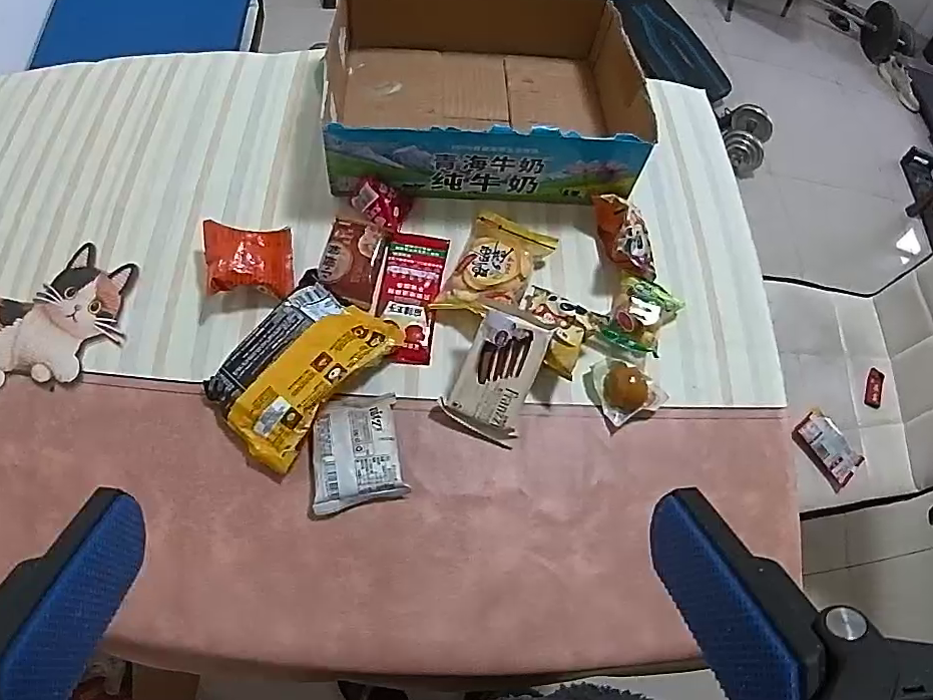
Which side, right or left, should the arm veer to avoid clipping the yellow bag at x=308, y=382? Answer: right
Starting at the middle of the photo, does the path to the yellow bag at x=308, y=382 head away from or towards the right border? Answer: away from
